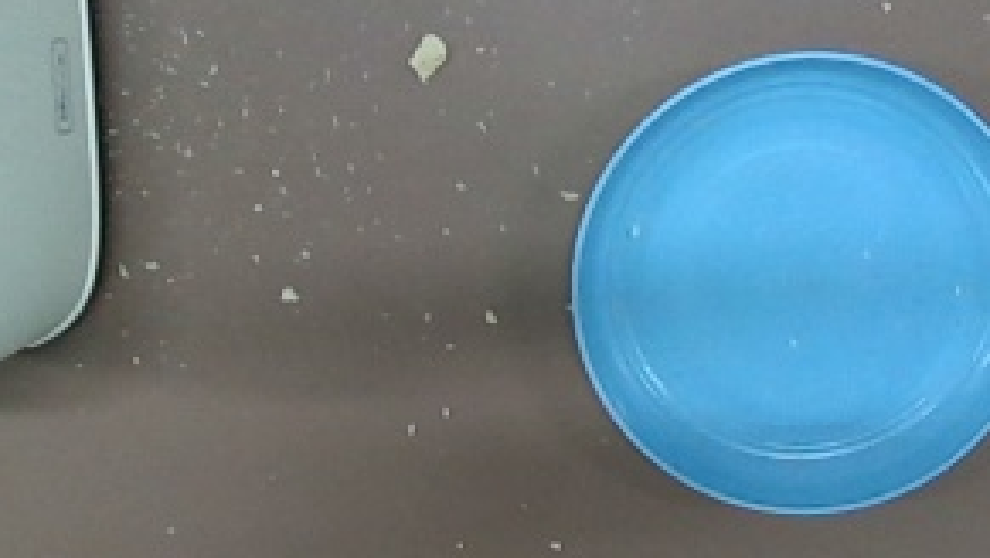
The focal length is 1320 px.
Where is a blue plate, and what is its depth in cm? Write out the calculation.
Position in the image: (811, 236)
Opposite edges: (809, 52), (809, 512)
Size in the image = 512 - 52 = 460 px
True size ~ 19.9 cm
Distance = focal length * true size / size in the image = 1320 * 19.9 / 460 = 57.1 cm
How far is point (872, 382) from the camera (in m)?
0.578
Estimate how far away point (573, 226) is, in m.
0.574
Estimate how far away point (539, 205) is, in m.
0.573
